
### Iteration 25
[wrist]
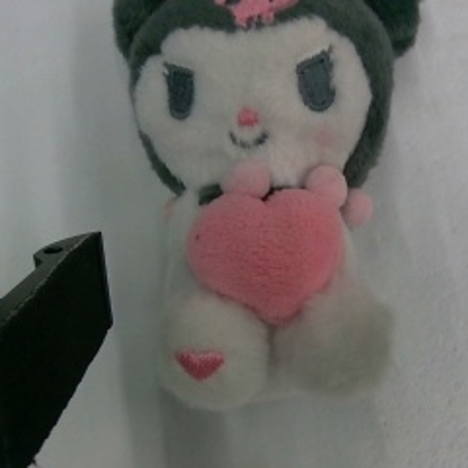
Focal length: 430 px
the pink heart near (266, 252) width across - 2.6 centimetres.

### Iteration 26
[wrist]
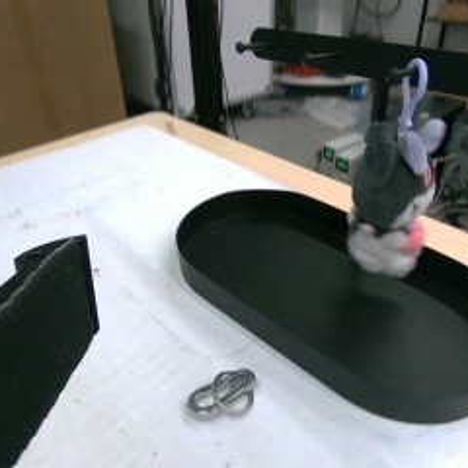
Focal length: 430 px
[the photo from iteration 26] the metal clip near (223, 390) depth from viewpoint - 28.4 centimetres.
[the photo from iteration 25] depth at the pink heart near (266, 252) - 7.5 centimetres.
